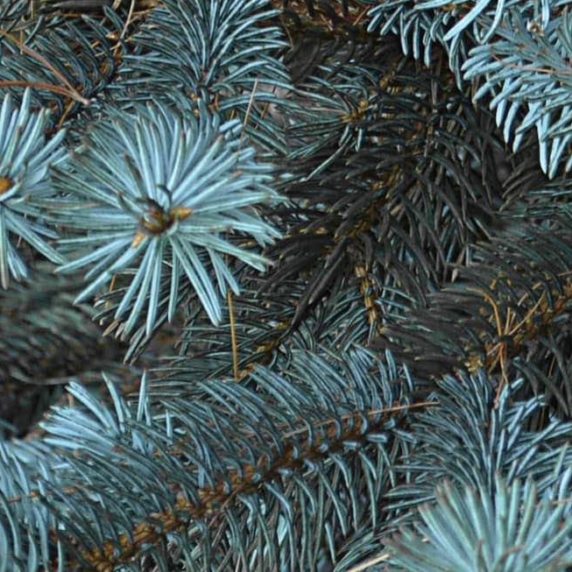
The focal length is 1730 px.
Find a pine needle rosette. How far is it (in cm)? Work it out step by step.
Pixel: (165, 214)
Edges: (87, 298), (236, 124)
Apparent size = √((236 - 87)² + (298 - 124)²) = 229 px
Actual size ≈ 4.6 cm
Distance from the camera = focal length × actual size / apparent size = 1730 × 4.6 / 229 = 34.8 cm
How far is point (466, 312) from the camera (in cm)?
42.2
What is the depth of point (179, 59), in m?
0.41
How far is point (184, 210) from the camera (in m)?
0.34
